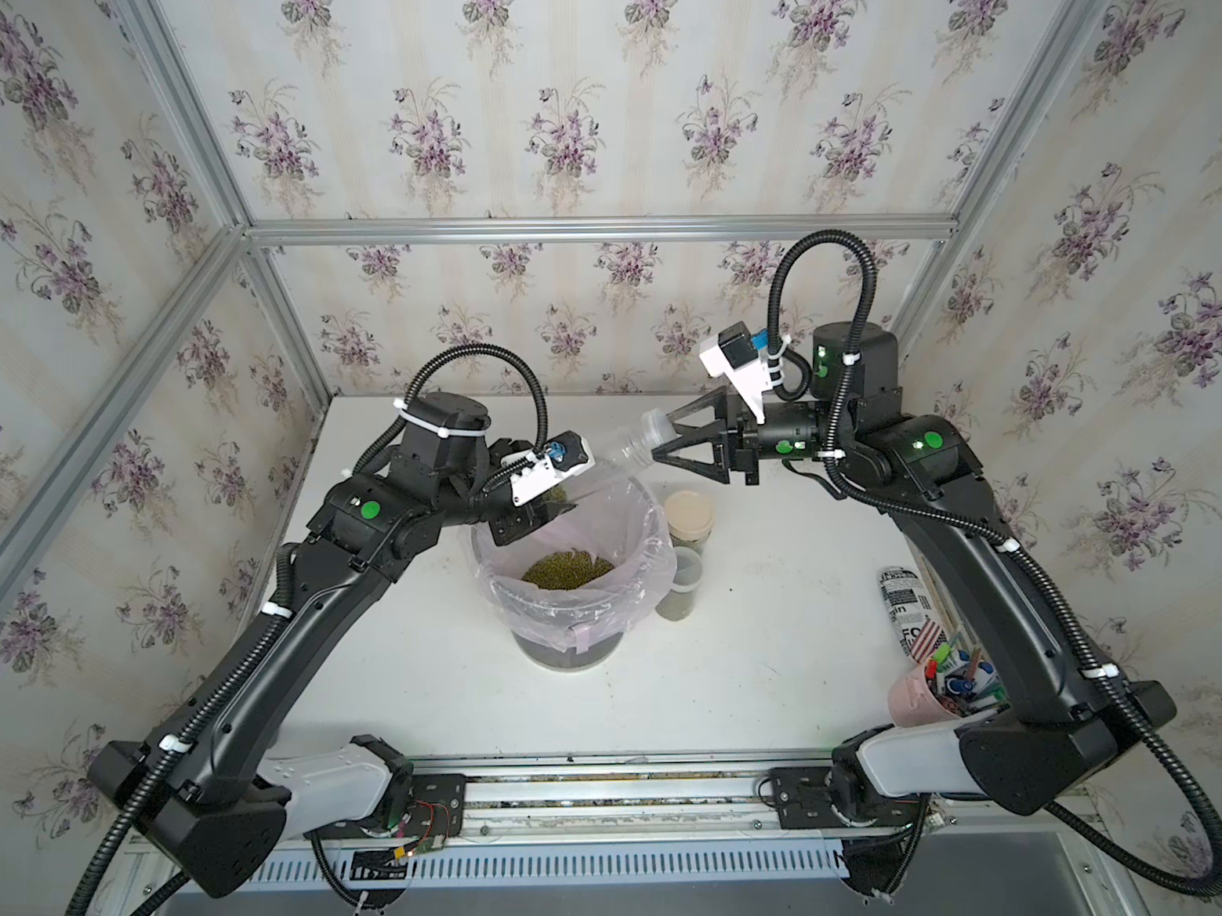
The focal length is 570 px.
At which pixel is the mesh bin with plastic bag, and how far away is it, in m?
(569, 588), 0.661 m
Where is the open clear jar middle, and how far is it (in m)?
(676, 606), 0.903 m
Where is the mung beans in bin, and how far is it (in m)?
(563, 570), 0.933 m
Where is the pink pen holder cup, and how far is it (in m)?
(912, 700), 0.763 m
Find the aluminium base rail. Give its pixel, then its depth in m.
(632, 823), 0.738 m
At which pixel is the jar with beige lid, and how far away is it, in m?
(690, 523), 0.856 m
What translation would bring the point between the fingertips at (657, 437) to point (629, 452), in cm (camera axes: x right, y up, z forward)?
-3.1, -1.6, -1.5
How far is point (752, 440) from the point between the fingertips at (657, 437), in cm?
11.1
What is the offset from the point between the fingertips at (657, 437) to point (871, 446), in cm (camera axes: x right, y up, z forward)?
16.4, -1.0, -12.6
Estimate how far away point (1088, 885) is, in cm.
70.6
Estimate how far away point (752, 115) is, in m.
0.874
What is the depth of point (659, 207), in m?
0.972
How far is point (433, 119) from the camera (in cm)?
86.5
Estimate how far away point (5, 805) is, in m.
0.583
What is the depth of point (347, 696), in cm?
130.8
